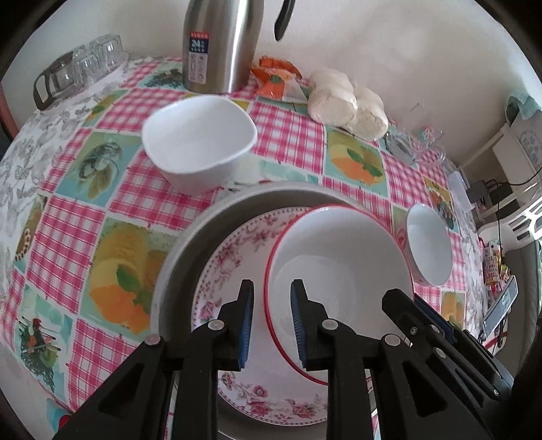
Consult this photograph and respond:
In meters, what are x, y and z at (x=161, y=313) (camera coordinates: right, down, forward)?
(-0.070, 0.053, 0.114)

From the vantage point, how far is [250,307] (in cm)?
9.4

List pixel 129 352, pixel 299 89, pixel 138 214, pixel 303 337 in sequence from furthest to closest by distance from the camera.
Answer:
pixel 299 89
pixel 138 214
pixel 129 352
pixel 303 337

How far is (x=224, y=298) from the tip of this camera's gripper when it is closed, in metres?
0.041

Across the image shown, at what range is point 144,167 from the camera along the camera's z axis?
21.3cm

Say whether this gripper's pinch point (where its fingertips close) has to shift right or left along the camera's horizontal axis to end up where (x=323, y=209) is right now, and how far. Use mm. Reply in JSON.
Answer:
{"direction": "right", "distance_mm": 34}

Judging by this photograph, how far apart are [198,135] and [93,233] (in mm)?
174

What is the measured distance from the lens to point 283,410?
0.116 metres

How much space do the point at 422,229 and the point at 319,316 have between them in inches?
10.05

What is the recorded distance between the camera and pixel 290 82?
0.282 meters

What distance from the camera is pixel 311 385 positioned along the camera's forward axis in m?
0.139

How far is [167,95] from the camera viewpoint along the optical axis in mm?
266

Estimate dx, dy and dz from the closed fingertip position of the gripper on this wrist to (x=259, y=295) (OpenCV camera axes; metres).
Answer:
(-0.008, 0.016, 0.030)

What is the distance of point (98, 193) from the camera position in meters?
0.185

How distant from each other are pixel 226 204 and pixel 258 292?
74 millimetres

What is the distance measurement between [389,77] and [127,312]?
661 mm

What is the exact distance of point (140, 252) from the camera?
180 mm

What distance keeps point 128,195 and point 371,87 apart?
56.7cm

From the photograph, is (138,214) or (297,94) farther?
(297,94)

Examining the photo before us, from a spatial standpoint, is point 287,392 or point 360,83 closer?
point 287,392

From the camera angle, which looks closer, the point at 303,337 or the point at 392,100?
the point at 303,337

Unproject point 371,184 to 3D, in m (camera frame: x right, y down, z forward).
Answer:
(0.154, -0.074, 0.285)

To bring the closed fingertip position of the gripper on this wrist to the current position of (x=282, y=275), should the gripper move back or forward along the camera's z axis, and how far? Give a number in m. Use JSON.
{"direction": "forward", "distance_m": 0.030}

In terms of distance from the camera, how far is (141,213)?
0.193 m

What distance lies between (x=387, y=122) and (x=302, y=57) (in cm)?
26.8

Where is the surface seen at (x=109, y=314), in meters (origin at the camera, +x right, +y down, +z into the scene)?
(-0.158, 0.081, 0.149)

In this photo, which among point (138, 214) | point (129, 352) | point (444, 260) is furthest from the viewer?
point (444, 260)
